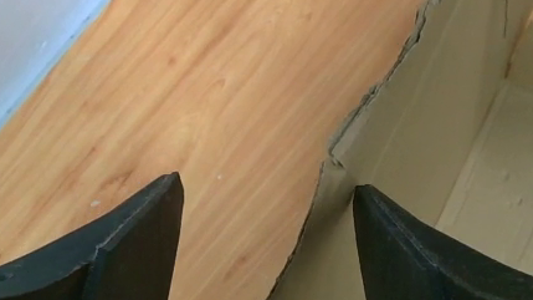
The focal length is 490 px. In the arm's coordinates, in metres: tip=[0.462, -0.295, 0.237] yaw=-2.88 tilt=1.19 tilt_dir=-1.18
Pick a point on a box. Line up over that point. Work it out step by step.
Box: at (496, 130)
Spot straight below the gripper: (356, 243)
Gap right in the image ≈ 0.099 m
Gap up in the image ≈ 0.076 m
Image right, in the arm's axes = (cos(yaw), sin(yaw)) = (cos(-2.88), sin(-2.88)) = (-0.966, -0.259)
Image up, in the arm's axes = (-sin(yaw), cos(yaw)) = (0.259, -0.966)
Move = gap right * image right + gap up * image up = 0.099 * (-0.966, -0.259) + 0.076 * (0.259, -0.966) = (-0.076, -0.099) m
New position = tip + move = (0.462, -0.295) + (-0.076, -0.099) = (0.386, -0.394) m
Length of the move = sqrt((-0.076)^2 + (-0.099)^2) = 0.125 m
Lined up before moving (within 0.02 m)? 0.125 >= 0.02, so no
